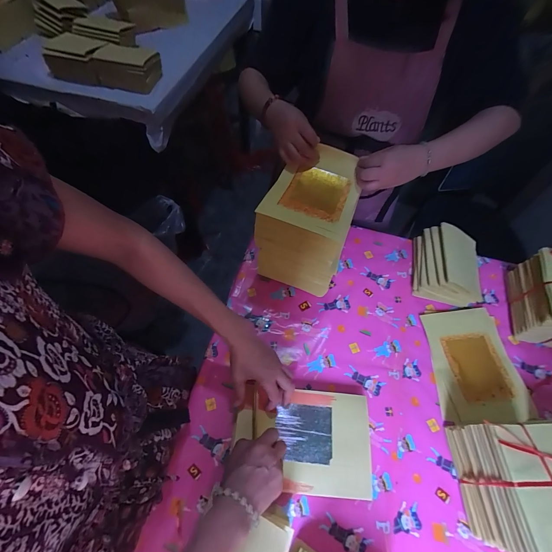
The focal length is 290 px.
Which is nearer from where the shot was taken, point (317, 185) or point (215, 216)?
point (317, 185)

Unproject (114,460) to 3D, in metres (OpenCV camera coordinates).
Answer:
(-0.150, 0.171, 0.267)

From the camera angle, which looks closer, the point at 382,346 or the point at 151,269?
the point at 151,269

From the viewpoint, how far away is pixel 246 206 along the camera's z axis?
1.703 m

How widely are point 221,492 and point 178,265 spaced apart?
0.300 meters

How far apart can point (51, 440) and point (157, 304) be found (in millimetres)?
1063

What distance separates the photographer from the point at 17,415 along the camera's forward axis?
17.7 centimetres

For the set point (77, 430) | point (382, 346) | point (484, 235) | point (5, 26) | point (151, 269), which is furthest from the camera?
point (484, 235)

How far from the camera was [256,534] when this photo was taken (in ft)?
1.250

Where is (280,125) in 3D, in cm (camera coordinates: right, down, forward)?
(0.8, -30.9, 59.3)

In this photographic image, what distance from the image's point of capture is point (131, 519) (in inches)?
13.66

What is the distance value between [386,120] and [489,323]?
50.4 cm

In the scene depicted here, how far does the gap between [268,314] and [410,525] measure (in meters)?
0.441

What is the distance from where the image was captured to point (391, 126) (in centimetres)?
63.9

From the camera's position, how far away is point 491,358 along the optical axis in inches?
24.18

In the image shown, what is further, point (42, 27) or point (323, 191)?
point (42, 27)

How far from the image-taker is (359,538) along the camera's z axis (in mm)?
466

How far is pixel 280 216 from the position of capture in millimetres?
499

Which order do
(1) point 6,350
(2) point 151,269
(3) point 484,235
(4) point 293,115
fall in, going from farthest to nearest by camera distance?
(3) point 484,235 → (4) point 293,115 → (2) point 151,269 → (1) point 6,350

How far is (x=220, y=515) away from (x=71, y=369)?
0.823 feet

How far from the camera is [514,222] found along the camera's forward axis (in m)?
1.253

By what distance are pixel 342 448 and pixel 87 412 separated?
0.421m

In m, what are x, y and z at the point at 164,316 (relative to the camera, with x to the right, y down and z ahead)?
(-0.472, 0.170, 1.224)
